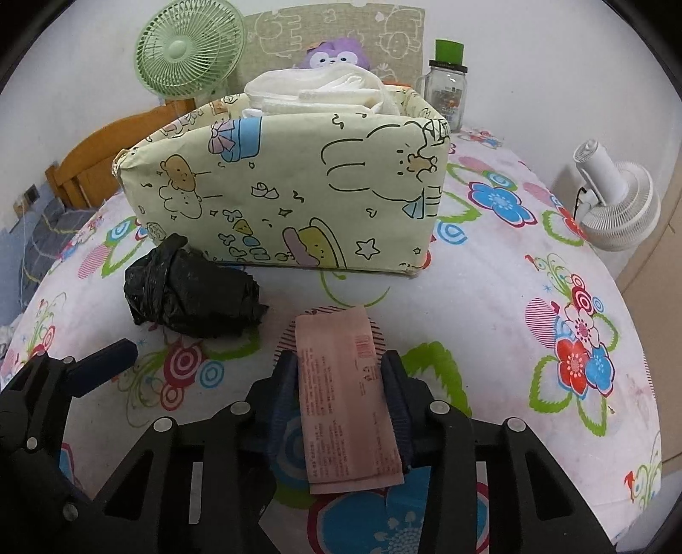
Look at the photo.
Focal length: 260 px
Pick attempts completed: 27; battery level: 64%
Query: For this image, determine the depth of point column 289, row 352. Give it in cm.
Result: 11.4cm.
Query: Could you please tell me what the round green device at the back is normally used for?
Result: Blowing air to cool people
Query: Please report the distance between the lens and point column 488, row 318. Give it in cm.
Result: 14.0cm.
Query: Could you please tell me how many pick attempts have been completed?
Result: 27 pick attempts have been completed.
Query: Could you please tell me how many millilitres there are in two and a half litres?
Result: 2,500 millilitres
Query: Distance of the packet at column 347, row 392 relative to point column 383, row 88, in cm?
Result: 14.4cm.
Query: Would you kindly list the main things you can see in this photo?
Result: I can see a pink packet, a crumpled black plastic bag, a yellow cartoon-print box with white contents, a green fan, a white fan, a clear container with a green top, a purple toy and a flowered tablecloth.
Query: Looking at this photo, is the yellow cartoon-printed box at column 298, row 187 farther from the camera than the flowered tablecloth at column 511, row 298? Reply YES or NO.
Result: NO.
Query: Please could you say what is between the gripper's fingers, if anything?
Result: A pink packet with printed text
